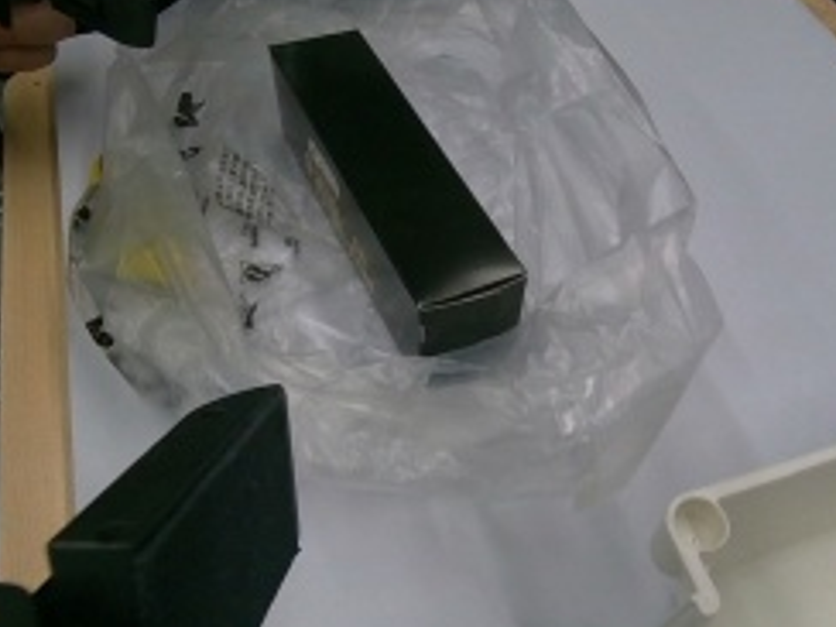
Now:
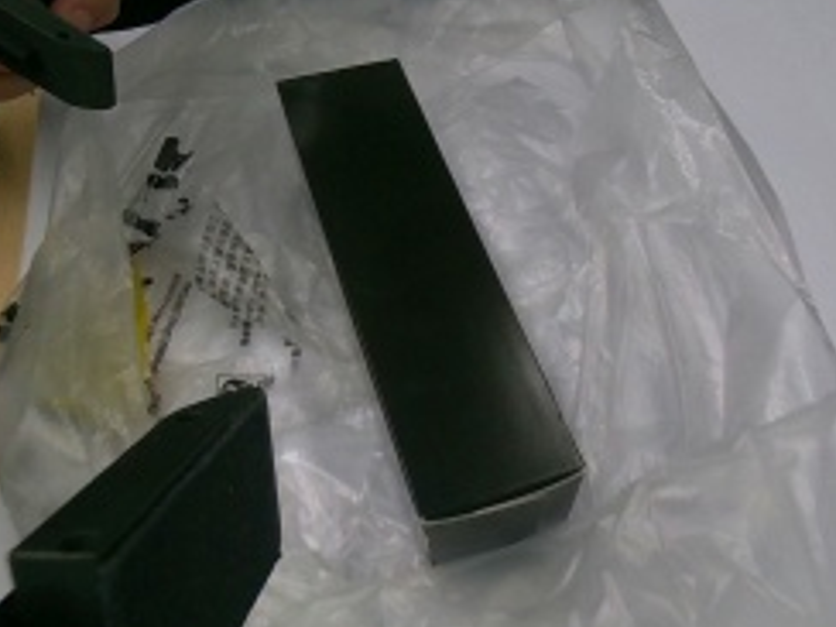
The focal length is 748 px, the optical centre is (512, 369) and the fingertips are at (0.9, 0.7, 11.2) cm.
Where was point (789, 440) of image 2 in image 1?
[661, 234]
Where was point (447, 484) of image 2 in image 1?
[434, 285]
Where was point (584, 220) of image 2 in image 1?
[507, 141]
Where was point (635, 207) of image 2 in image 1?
[544, 107]
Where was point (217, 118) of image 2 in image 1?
[219, 79]
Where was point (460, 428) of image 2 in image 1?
[440, 254]
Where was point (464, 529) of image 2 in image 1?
[448, 315]
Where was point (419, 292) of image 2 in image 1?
[399, 176]
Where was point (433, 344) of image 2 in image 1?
[413, 206]
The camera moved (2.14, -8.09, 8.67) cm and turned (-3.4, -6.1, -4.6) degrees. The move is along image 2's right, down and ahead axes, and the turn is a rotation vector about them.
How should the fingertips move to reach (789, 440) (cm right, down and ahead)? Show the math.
Match in image 1: (661, 234)
Lens distortion: small
Corrected for the turn = (661, 234) rotated by (3.4, 6.1, 4.6) degrees = (761, 199)
Disparity in y = 199 - 440 = -241 px
Pixels from centre = 199 - 369 = -170 px
Depth = (focal length * move down - pixels from centre * move ahead) / disparity = (748 * (-8.09) - (-170) * 8.67) / (-241) = (-6051.32 - (-1473.9)) / (-241) = -4577.42 / (-241) = 19.0 cm
Right of the camera = (x - centre x) * depth / focal length = (789 - 512) * 19.0 / 748 = 7.0 cm
Down from the camera = (y - centre y) * depth / focal length = (440 - 369) * 19.0 / 748 = 1.8 cm
Offset = (right, down, depth) - fingertips = (7.0, 1.8, 19.0) - (0.9, 0.7, 11.2) = (6.1, 1.1, 7.8) cm
Between the fingers? no
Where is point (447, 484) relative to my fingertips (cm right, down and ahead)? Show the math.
Match in image 1: (434, 285)
Lens distortion: small
Corrected for the turn = (434, 285) rotated by (3.4, 6.1, 4.6) degrees = (522, 237)
Disparity in y = 237 - 484 = -247 px
Pixels from centre = 237 - 369 = -132 px
Depth = (focal length * move down - pixels from centre * move ahead) / disparity = (748 * (-8.09) - (-132) * 8.67) / (-247) = (-6051.32 - (-1144.44)) / (-247) = -4906.88 / (-247) = 19.9 cm
Right of the camera = (x - centre x) * depth / focal length = (447 - 512) * 19.9 / 748 = -1.7 cm
Down from the camera = (y - centre y) * depth / focal length = (484 - 369) * 19.9 / 748 = 3.1 cm
Offset = (right, down, depth) - fingertips = (-1.7, 3.1, 19.9) - (0.9, 0.7, 11.2) = (-2.6, 2.4, 8.7) cm
Between the fingers? no
